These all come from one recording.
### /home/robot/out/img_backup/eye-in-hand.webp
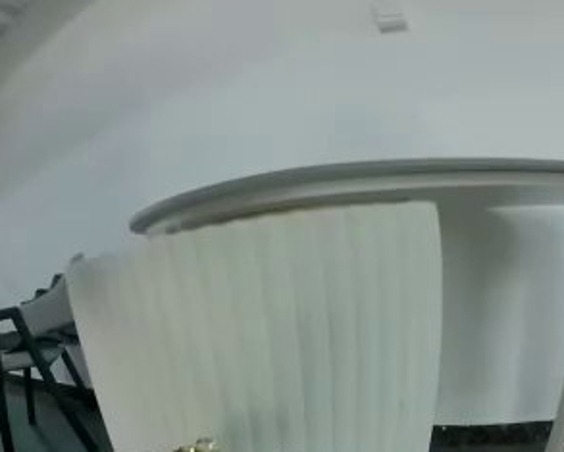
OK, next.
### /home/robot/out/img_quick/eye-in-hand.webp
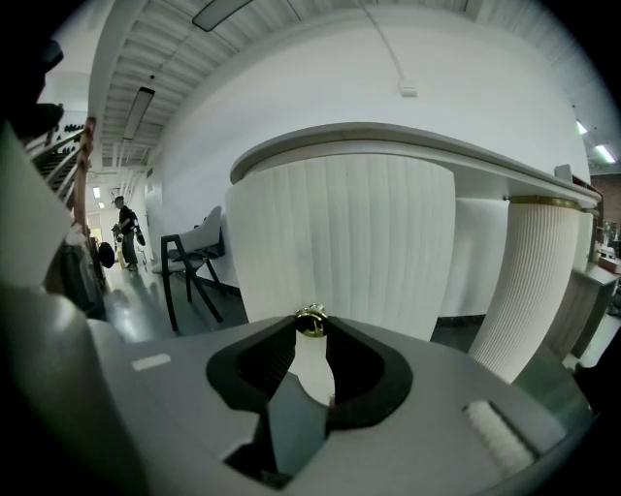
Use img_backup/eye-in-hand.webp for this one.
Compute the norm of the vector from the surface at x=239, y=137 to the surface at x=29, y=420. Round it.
~155 centimetres
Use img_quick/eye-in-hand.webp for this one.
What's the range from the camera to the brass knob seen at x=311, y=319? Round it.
~10 centimetres
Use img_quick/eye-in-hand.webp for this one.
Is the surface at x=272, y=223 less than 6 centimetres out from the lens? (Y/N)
N
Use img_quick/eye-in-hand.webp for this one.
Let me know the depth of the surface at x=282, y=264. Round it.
~11 centimetres
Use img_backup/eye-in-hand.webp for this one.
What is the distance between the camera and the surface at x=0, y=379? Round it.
~56 centimetres
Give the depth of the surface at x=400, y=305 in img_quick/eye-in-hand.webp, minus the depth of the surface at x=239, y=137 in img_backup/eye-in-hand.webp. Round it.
-84 centimetres
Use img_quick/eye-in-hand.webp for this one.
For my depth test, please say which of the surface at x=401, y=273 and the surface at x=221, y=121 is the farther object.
the surface at x=221, y=121
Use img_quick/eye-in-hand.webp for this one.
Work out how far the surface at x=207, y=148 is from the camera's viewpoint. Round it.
~100 centimetres
